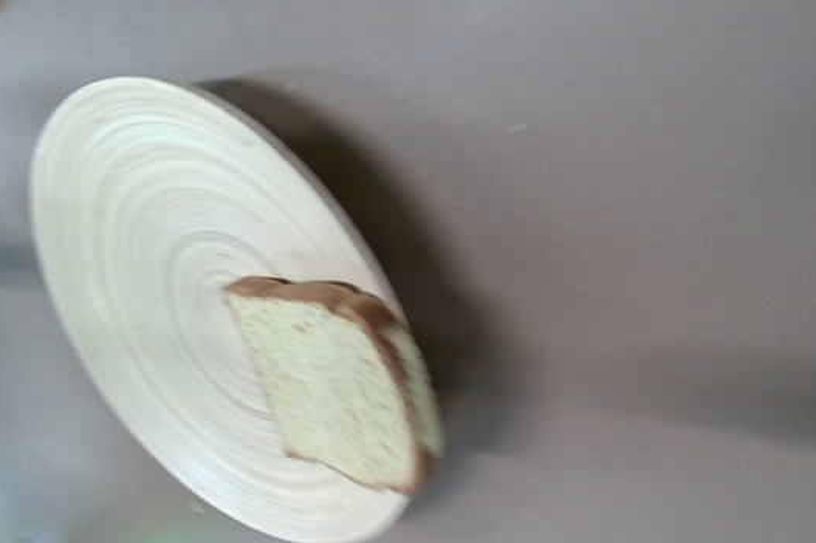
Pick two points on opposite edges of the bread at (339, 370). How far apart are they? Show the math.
True span ≈ 10.2 cm
Endpoints: (306, 284), (385, 487)
Span in pixels = √((385 − 306)² + (487 − 284)²) = 218 px
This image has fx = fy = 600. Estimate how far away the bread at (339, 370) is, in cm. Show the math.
Depth = focal length × true span / span in pixels = 600 × 10.2 / 218 = 28.1 cm
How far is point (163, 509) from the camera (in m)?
0.557
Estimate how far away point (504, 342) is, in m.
0.286
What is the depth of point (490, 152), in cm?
24.7
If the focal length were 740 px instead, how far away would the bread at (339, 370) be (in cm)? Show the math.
Depth = focal length × true span / span in pixels = 740 × 10.2 / 218 = 34.6 cm
